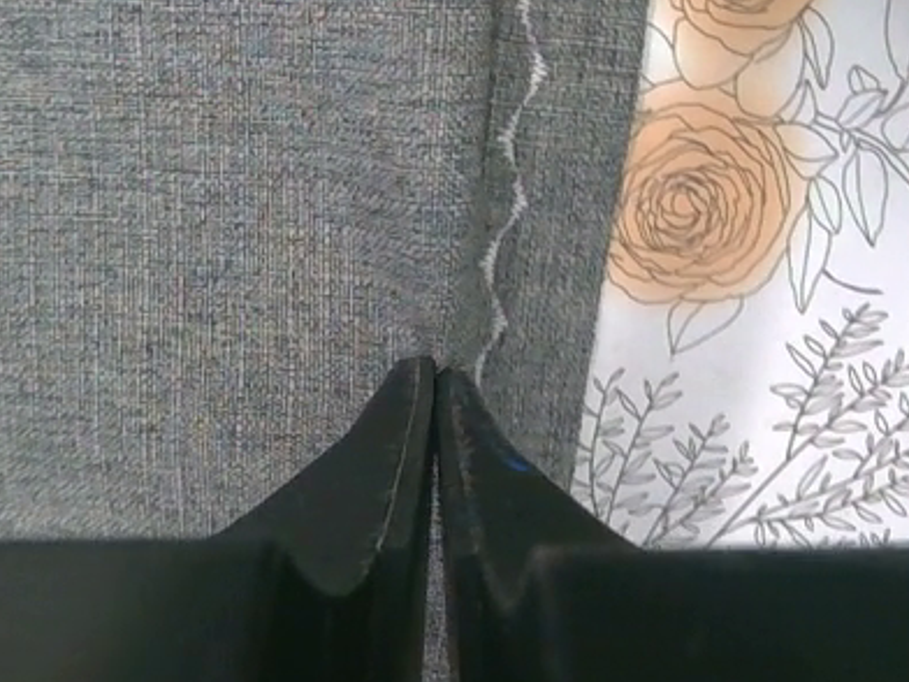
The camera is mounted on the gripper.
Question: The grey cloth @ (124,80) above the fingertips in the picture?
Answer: Yes.

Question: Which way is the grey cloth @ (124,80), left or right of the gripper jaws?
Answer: Should be left.

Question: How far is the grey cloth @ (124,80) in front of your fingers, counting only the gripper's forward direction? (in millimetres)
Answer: 39 mm from the fingertips.

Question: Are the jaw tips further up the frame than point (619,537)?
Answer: Yes.

